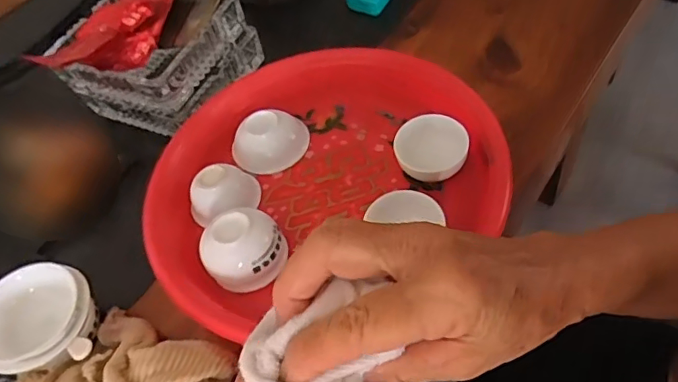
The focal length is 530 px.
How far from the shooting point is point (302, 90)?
1.484 feet

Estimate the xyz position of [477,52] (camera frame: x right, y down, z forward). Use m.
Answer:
(0.127, -0.125, 0.463)

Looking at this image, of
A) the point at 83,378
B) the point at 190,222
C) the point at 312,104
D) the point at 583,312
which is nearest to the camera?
the point at 583,312

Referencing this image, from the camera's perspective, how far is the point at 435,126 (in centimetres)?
38.9

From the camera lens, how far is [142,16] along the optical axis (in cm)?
46.5

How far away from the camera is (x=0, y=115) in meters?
0.50

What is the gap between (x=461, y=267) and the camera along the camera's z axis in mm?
197

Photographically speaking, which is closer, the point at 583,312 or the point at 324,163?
the point at 583,312

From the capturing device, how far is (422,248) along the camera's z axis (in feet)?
0.69

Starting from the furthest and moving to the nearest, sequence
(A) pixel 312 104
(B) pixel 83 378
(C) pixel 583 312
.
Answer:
(A) pixel 312 104, (B) pixel 83 378, (C) pixel 583 312

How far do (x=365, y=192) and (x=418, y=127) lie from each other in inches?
2.47

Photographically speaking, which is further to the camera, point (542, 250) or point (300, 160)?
point (300, 160)

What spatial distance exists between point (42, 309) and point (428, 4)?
40.7 centimetres

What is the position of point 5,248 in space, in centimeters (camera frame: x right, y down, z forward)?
(-25.1, 4.4, 44.5)

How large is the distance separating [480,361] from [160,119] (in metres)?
0.34

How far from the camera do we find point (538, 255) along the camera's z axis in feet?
0.73

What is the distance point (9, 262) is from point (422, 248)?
0.36 metres

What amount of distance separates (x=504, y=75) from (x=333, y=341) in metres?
0.32

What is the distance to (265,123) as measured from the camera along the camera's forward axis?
421 mm

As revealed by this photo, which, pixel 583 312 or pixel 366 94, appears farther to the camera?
pixel 366 94

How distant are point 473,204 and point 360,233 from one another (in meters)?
0.18

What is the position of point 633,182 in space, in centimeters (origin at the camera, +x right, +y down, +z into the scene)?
(67.0, -2.1, 111.3)

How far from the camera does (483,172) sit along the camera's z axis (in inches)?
14.83
